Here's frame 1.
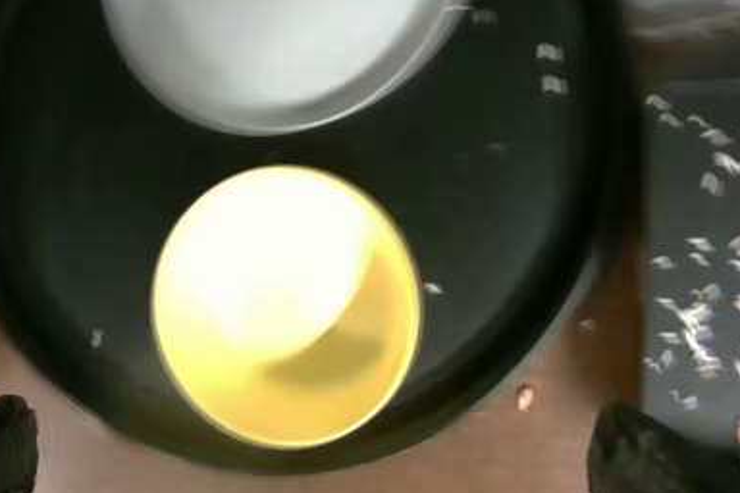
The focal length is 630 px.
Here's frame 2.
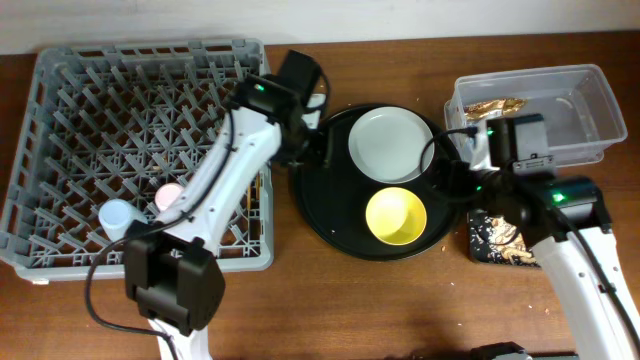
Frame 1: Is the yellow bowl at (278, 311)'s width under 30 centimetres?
yes
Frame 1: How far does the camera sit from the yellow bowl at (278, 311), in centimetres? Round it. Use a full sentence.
From where the picture was taken, the yellow bowl at (278, 311) is about 31 centimetres away.
